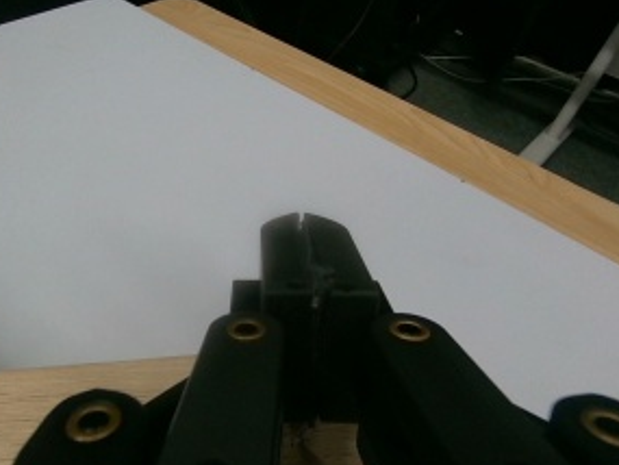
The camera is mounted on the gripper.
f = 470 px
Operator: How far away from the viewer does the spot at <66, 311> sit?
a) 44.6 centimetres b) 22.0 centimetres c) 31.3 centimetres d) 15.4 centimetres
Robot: b
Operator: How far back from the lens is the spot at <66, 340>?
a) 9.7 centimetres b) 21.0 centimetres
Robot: b
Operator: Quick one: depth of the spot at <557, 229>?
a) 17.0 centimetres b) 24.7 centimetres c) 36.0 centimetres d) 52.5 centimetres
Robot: c
